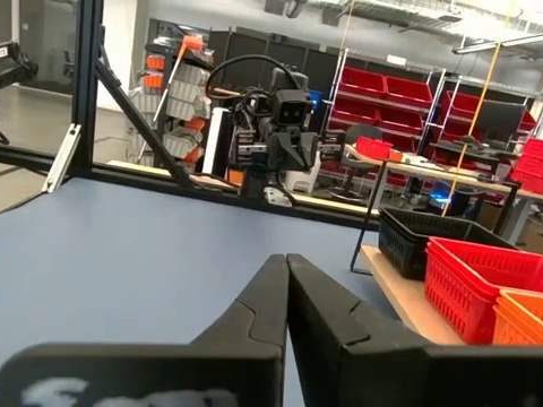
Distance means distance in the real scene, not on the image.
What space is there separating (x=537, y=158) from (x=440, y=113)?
1.674 m

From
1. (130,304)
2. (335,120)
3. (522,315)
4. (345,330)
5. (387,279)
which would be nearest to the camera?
(345,330)

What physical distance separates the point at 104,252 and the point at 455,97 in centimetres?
429.1

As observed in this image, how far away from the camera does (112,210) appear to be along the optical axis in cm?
60.1

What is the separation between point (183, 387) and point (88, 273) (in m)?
0.436

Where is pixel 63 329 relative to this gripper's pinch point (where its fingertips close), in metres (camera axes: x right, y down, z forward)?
(-0.193, 0.096, 0.209)

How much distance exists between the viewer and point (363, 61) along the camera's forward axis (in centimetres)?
416.8

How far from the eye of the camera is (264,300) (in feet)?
0.241

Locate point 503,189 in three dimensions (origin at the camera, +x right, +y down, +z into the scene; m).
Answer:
(1.507, -0.092, 2.465)

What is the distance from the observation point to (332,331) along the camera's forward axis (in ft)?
0.209

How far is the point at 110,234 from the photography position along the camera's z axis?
51.9cm

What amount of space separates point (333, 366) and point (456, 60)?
5.310m

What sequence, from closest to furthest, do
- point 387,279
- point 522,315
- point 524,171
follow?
point 522,315 → point 387,279 → point 524,171

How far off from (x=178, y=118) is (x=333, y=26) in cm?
291.5

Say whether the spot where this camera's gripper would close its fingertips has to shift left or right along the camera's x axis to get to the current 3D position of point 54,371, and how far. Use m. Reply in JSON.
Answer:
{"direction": "left", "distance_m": 0.024}

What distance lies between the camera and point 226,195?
76.0 centimetres

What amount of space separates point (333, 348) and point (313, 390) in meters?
0.018

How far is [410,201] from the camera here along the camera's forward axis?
12.808 ft

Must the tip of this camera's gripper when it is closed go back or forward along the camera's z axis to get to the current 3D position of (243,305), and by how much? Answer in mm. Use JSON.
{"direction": "back", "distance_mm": 39}

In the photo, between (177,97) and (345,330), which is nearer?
(345,330)

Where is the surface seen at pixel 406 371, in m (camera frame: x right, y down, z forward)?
(0.015, 0.018, 0.041)

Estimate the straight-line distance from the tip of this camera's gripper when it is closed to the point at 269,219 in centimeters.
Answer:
61.7

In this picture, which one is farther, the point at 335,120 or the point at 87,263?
the point at 335,120

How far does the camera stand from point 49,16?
3.545 m

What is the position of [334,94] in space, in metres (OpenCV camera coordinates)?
(0.642, -1.132, 3.840)

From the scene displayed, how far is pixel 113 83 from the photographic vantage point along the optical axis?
66.1 cm

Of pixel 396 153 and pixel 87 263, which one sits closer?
pixel 87 263
